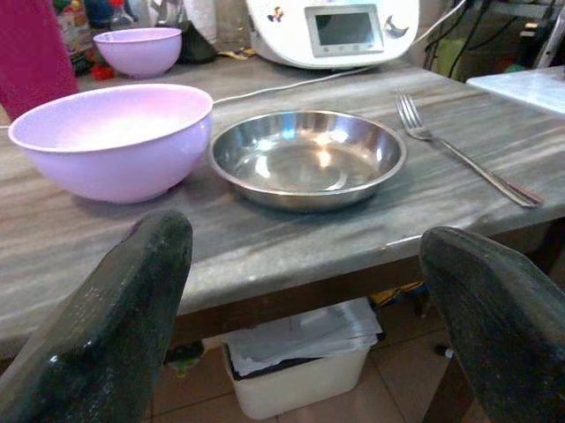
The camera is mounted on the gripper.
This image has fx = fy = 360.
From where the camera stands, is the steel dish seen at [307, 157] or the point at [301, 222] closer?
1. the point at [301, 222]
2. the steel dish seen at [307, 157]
1
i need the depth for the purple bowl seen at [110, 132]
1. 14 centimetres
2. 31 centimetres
2
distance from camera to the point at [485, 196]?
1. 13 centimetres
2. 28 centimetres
2
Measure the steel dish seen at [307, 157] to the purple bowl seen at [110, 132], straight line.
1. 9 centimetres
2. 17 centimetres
2
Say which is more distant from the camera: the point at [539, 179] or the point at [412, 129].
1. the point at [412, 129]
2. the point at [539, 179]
1
